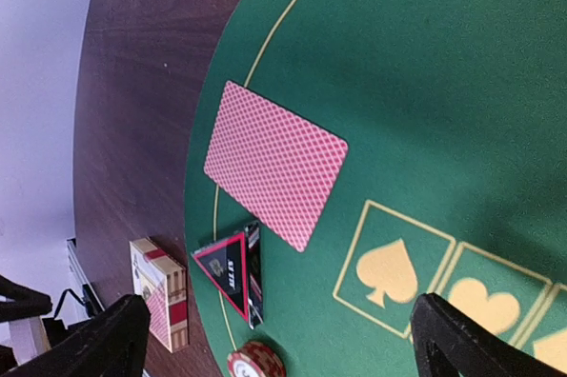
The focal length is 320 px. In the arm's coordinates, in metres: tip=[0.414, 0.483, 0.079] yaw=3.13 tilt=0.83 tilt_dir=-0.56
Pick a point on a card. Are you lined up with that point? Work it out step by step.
Card: pixel (275, 163)
Going straight down, the gripper lands at: (371, 263)
Error right in the image ≈ -0.054 m
Error up in the image ≈ 0.044 m
Image right, in the arm's axes = (cos(yaw), sin(yaw)) = (cos(3.13), sin(3.13)) = (-1.000, 0.012)
Image up, in the arm's axes = (-sin(yaw), cos(yaw)) = (-0.012, -1.000)
Move = error right * image right + error up * image up = -0.054 * (-1.000, 0.012) + 0.044 * (-0.012, -1.000) = (0.053, -0.045) m
New position = tip + move = (0.414, 0.483) + (0.053, -0.045) = (0.467, 0.438) m
Distance to move = sqrt(0.053^2 + (-0.045)^2) = 0.070 m
Lined up (within 0.02 m)? 0.070 >= 0.02, so no
